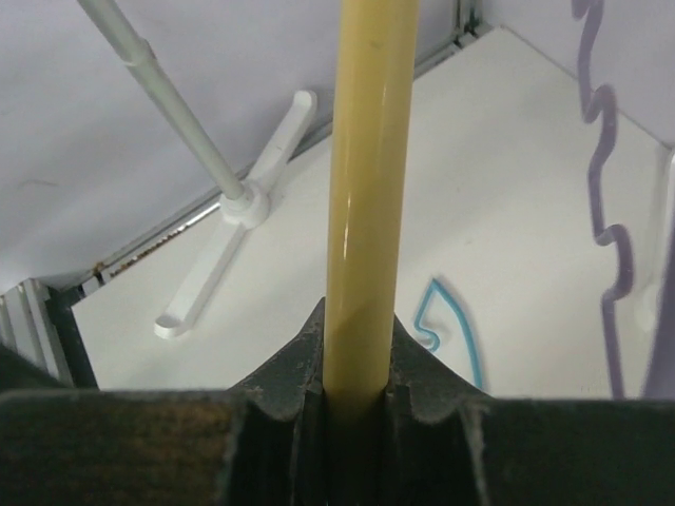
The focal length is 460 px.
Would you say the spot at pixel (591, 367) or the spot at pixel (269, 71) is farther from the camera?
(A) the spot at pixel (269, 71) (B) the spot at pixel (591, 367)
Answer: A
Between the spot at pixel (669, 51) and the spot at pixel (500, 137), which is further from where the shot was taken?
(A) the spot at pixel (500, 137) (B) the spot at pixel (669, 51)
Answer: A
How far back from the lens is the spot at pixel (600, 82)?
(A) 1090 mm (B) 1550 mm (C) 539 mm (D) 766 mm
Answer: C
